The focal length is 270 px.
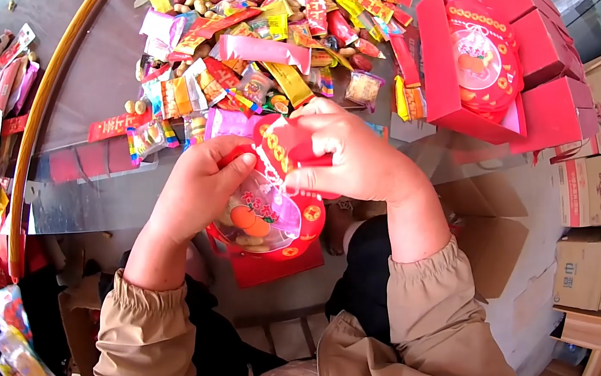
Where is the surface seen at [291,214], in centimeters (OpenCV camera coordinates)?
(-1.0, 3.0, 29.9)

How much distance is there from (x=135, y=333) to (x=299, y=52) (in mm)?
376

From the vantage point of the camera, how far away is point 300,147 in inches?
9.81

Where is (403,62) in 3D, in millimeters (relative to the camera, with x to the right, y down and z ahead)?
(173, -209, 387)

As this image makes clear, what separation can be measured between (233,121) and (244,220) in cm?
12.1

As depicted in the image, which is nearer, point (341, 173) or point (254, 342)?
point (341, 173)

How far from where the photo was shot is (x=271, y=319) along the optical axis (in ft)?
2.653

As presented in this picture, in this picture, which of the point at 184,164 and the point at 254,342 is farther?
the point at 254,342

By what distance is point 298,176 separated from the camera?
0.826ft

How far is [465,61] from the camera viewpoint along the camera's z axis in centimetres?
36.1

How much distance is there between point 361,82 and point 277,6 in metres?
0.173

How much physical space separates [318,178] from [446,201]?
34.41 inches

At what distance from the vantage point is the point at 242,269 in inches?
19.67

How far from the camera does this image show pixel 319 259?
544mm

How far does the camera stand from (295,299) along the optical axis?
2.690 ft

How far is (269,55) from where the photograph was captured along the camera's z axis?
29.4 cm

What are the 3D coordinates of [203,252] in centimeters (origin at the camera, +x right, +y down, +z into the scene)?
(-29.5, 20.0, 76.1)

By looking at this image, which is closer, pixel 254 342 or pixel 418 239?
pixel 418 239

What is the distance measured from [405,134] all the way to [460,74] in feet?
1.750

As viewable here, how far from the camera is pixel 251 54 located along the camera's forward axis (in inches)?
11.41

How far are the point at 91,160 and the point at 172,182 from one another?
461mm
